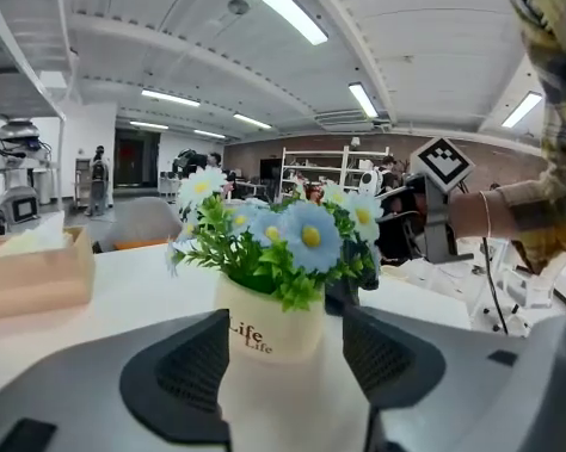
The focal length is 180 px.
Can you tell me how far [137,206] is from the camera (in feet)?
2.73

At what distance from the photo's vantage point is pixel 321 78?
8.439 feet

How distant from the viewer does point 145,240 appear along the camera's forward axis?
84.8cm

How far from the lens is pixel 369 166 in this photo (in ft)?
12.34

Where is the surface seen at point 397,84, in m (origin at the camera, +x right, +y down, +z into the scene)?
(1.899, -2.371, 2.198)

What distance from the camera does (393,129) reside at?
11.300ft

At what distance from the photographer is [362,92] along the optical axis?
7.364 feet

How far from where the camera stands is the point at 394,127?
11.312 feet

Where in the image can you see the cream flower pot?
(269, 330)

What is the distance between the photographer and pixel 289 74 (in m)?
2.60

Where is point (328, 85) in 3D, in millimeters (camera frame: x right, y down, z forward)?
(848, -2627, 2762)
